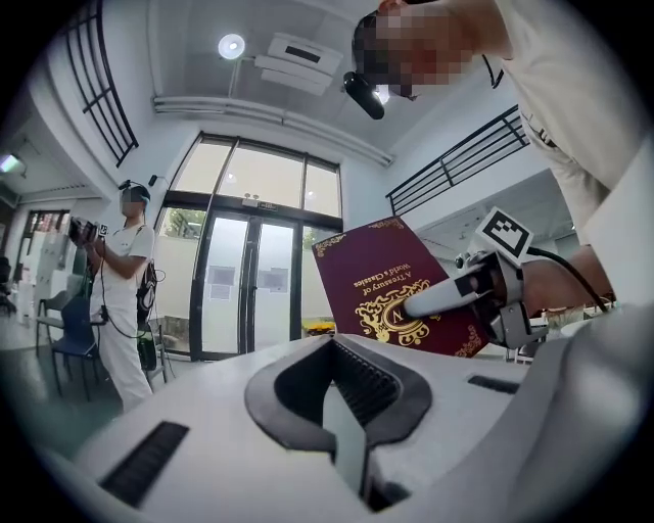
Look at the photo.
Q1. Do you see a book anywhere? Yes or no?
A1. Yes.

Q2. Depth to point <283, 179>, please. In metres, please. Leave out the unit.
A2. 3.04

